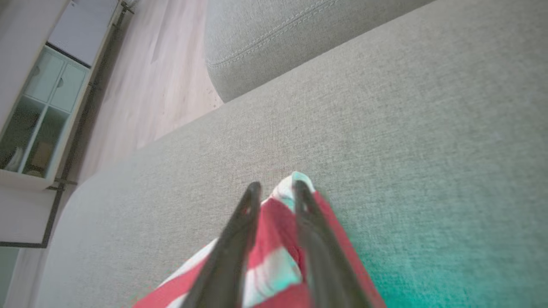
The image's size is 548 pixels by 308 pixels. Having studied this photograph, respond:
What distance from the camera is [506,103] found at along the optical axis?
81 mm

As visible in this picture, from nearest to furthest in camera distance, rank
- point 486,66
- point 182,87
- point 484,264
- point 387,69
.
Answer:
point 484,264 < point 486,66 < point 387,69 < point 182,87

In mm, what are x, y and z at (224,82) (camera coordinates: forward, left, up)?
(335, 80, 142)

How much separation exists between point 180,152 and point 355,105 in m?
0.164

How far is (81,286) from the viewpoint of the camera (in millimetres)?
229

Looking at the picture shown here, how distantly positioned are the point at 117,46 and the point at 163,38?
1.174m

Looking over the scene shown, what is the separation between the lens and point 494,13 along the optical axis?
96 mm

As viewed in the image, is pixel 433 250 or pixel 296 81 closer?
pixel 433 250

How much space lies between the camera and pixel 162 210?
18.5 centimetres

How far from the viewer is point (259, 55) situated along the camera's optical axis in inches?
11.31

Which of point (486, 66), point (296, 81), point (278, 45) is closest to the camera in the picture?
point (486, 66)

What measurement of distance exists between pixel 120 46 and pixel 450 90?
9.172ft

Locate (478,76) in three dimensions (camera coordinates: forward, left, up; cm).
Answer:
(9.0, -9.0, 4.2)

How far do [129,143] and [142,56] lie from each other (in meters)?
0.793

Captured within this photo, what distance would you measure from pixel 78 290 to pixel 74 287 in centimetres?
1.8

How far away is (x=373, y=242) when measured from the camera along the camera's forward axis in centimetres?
9.0

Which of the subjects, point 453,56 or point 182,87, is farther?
point 182,87

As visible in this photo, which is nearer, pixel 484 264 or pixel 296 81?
pixel 484 264

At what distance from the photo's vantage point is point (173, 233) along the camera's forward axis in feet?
0.538

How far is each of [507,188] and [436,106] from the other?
44 mm

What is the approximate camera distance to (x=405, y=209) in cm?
8.7

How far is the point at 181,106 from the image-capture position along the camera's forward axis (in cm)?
102.3

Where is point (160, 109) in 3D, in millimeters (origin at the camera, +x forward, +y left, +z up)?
(1133, 615, 336)
